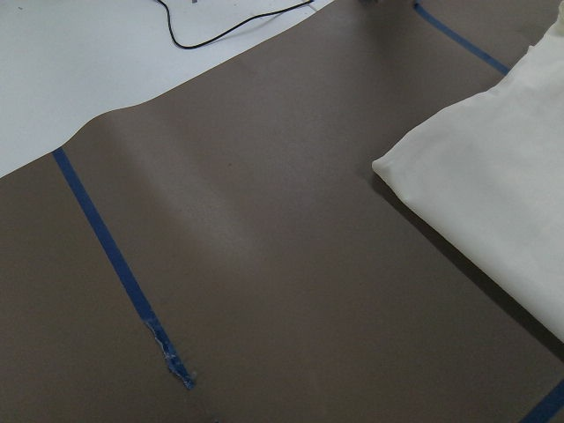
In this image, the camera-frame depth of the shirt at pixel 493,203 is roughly 32.6 centimeters.
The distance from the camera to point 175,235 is 33.4 centimeters.
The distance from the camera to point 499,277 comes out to 29.4 centimeters.
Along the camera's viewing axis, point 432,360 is 27.6 centimeters out.
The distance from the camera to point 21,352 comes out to 29.5 centimeters.
